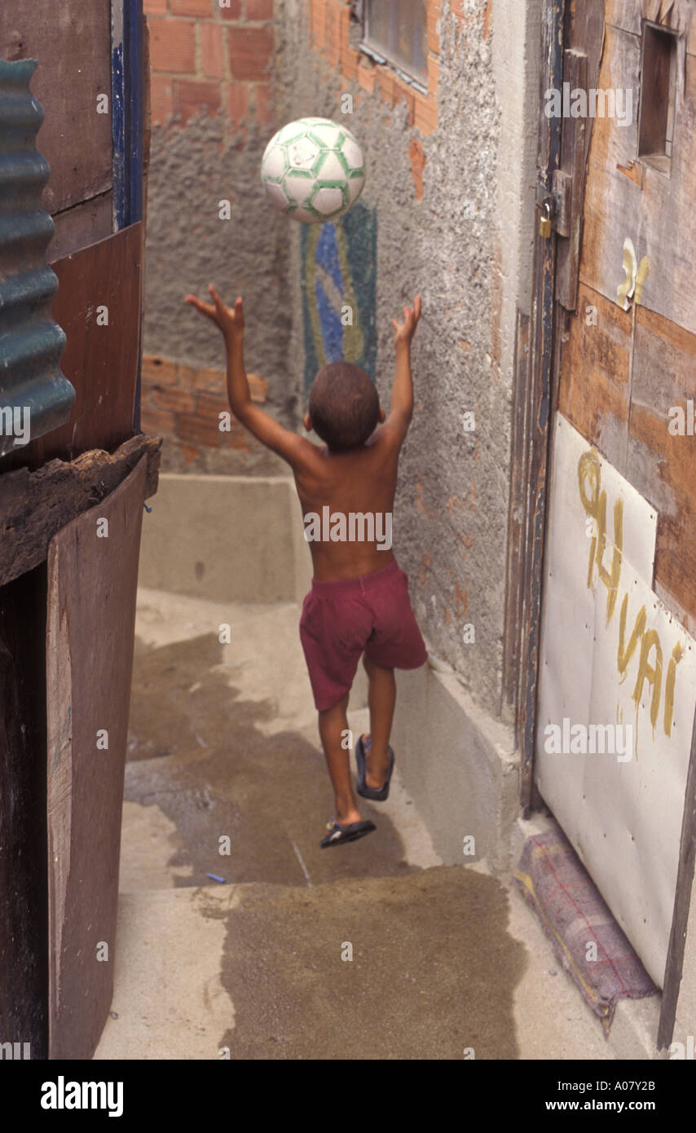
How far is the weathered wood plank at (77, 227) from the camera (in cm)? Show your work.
Edge pixels: (108, 192), (51, 262)
Physical size ≈ 20.5 cm
Size in pixels = √((108 − 51)² + (262 − 192)²) = 90 px
Focal length ≈ 1270 px
Depth = focal length × physical size ÷ size in pixels = 1270 × 20.5 ÷ 90 = 289.3 cm
